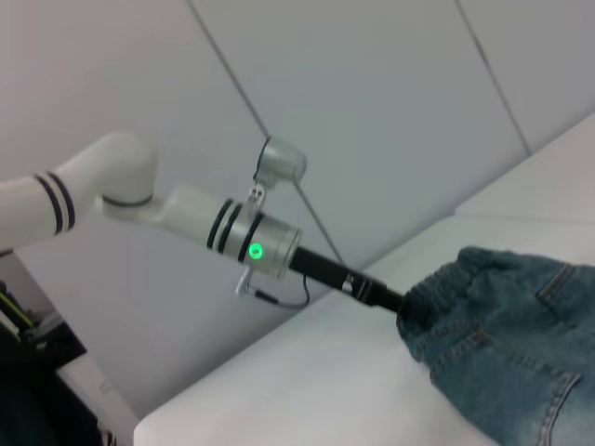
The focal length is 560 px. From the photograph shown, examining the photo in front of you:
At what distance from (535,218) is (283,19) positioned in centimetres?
47.0

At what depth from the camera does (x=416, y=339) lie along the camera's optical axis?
0.57 m

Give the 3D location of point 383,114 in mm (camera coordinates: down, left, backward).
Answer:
(-180, -131, -922)

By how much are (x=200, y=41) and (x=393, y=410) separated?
1.938ft

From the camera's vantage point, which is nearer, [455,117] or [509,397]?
[509,397]

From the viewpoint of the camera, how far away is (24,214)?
472mm

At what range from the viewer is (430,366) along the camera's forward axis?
53.5cm

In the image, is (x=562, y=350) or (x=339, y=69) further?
(x=339, y=69)

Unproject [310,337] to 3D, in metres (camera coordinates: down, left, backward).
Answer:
(0.161, -0.009, -0.802)

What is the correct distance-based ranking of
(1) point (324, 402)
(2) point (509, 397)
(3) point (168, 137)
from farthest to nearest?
(3) point (168, 137) → (1) point (324, 402) → (2) point (509, 397)

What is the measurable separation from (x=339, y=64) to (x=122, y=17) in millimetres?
329

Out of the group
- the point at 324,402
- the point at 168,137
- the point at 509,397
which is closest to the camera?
the point at 509,397

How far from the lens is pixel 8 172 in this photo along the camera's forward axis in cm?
79.2

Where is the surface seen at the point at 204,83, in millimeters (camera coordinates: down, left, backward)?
(-212, 148, -845)

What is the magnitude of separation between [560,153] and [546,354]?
57.0 centimetres

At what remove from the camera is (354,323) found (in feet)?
2.50

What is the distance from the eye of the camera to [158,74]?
32.57 inches

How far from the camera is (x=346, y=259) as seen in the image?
3.086ft

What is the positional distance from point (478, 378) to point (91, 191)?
1.251ft

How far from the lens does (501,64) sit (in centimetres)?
96.7

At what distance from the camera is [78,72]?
0.80 meters

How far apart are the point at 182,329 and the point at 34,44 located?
464 millimetres
